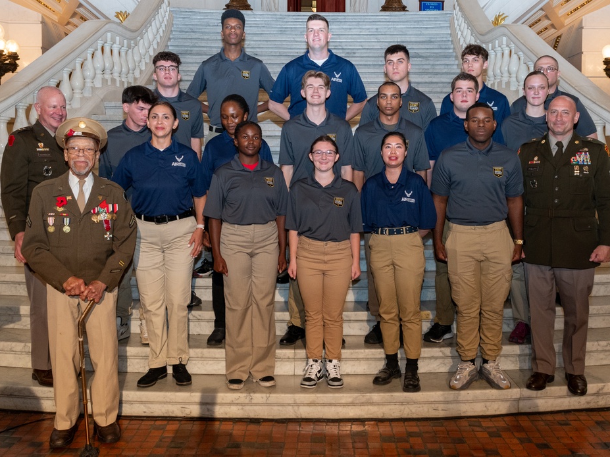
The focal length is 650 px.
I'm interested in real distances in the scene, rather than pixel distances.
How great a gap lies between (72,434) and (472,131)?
3.49 m

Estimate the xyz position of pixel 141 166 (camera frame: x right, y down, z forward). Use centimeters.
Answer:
(-119, -46, 474)

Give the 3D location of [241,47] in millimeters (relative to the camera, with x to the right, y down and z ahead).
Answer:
(-639, -1838, 6569)

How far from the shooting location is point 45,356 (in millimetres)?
4898

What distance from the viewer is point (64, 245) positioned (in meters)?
4.19

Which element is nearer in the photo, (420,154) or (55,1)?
(420,154)

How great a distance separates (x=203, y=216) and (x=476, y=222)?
206 centimetres

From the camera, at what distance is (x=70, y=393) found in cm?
424

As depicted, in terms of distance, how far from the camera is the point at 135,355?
525 centimetres

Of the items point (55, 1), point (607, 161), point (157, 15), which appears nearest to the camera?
point (607, 161)

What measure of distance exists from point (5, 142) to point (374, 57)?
5903 millimetres

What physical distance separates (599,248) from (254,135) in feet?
8.86

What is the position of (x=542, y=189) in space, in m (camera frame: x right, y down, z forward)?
(1.81, -0.30, 4.93)

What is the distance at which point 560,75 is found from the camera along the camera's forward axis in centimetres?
757

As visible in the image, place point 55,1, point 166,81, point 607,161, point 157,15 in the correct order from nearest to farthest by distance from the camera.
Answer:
1. point 607,161
2. point 166,81
3. point 157,15
4. point 55,1

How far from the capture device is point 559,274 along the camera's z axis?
4911mm

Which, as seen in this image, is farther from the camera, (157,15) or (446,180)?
(157,15)

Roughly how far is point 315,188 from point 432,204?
89 centimetres

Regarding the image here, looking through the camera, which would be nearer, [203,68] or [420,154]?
[420,154]

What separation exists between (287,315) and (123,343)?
54.5 inches

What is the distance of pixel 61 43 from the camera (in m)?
8.15

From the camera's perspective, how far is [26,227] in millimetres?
4174

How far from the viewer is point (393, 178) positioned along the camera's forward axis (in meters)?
4.84
